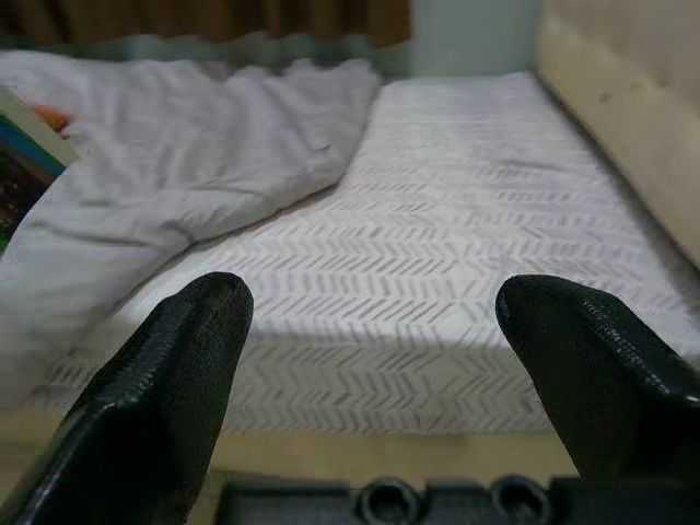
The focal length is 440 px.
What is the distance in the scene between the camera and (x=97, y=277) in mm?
521

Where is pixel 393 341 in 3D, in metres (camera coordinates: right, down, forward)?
(0.047, 0.092, 0.490)

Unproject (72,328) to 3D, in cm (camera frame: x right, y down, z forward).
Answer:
(-32.3, 8.1, 51.4)

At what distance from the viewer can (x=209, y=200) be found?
61.2 cm

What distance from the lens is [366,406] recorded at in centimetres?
54.4

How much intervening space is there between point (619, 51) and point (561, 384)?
792 mm

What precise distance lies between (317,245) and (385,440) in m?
0.272

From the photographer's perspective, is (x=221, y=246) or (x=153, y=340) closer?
(x=153, y=340)

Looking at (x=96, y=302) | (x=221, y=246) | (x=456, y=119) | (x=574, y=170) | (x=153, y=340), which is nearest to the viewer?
(x=153, y=340)

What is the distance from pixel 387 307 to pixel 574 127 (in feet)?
2.051

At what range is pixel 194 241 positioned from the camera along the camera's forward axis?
584mm

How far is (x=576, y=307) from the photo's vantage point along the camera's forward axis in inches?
3.00

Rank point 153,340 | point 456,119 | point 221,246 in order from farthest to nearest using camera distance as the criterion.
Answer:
point 456,119, point 221,246, point 153,340

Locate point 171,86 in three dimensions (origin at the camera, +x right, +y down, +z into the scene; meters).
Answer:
(-0.458, -0.437, 1.128)

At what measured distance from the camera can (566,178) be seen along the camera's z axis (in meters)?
0.712

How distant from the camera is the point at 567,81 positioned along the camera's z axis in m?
0.891

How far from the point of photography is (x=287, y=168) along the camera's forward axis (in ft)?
2.399

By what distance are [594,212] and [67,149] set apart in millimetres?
645

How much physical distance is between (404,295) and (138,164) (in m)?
0.566

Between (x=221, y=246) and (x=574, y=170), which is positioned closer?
(x=221, y=246)

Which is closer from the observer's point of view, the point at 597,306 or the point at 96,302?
the point at 597,306

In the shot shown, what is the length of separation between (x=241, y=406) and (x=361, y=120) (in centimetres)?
61.5

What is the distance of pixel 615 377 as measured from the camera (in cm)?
6.6
